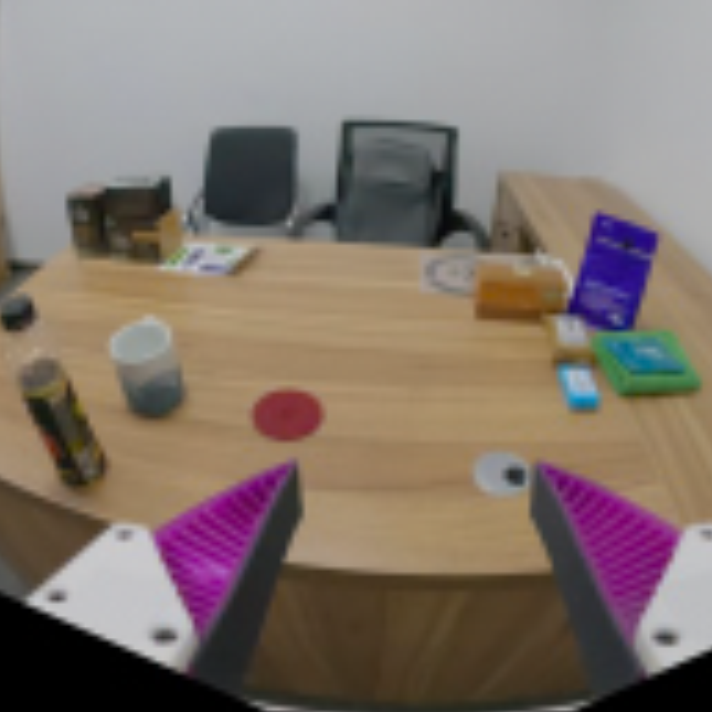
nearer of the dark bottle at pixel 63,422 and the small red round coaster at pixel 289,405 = dark bottle
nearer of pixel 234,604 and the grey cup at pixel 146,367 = pixel 234,604
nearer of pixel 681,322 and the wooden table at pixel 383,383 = wooden table at pixel 383,383
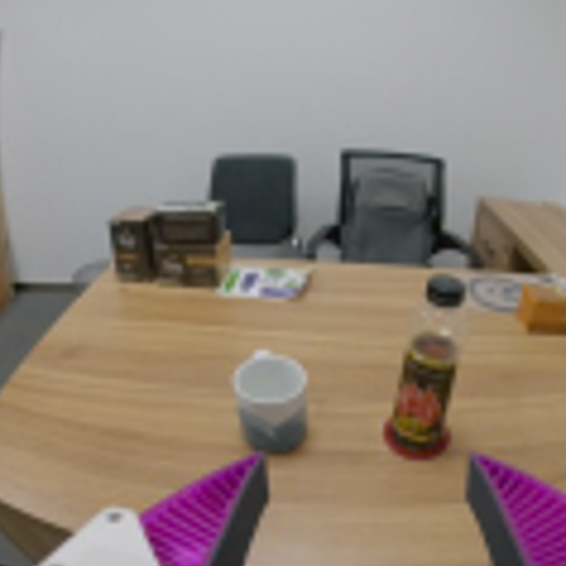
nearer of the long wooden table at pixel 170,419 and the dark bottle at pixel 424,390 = dark bottle
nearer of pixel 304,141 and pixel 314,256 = pixel 314,256
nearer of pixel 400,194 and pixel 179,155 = pixel 400,194
